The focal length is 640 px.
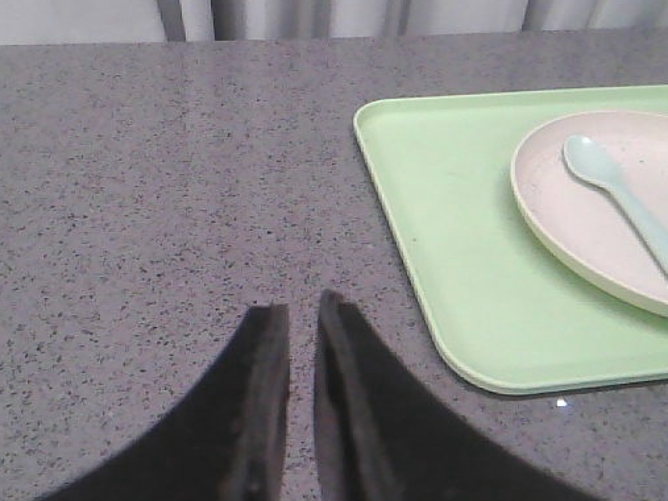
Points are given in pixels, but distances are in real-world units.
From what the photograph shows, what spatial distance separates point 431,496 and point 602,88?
0.532 meters

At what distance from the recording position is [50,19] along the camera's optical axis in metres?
0.551

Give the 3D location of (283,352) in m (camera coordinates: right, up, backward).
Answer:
(-0.008, -0.016, -0.104)

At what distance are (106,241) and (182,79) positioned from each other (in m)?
0.201

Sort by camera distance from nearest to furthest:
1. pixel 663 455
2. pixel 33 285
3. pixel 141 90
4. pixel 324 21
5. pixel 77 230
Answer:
1. pixel 663 455
2. pixel 33 285
3. pixel 77 230
4. pixel 141 90
5. pixel 324 21

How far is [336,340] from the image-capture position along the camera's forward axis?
10.2 centimetres

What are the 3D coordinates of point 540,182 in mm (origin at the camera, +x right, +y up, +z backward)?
(139, 46, -443)

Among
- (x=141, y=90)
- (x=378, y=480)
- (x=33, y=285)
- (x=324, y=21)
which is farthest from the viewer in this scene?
(x=324, y=21)

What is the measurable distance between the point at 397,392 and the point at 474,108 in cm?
46.1

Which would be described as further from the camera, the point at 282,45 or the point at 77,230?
the point at 282,45

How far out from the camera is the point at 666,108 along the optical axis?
0.534 meters

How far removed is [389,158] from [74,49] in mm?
309

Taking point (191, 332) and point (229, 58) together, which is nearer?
point (191, 332)

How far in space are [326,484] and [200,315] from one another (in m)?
0.263

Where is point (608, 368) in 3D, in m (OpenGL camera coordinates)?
(0.137, -0.058, -0.340)

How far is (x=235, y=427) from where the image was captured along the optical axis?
0.076 metres

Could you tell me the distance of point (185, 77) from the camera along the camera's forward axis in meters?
0.534

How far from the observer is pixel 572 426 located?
31.7cm

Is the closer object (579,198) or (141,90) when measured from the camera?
(579,198)

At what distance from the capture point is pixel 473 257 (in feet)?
1.289

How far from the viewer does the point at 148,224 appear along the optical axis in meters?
0.398

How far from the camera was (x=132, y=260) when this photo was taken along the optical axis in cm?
37.6

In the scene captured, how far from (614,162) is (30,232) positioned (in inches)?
15.19
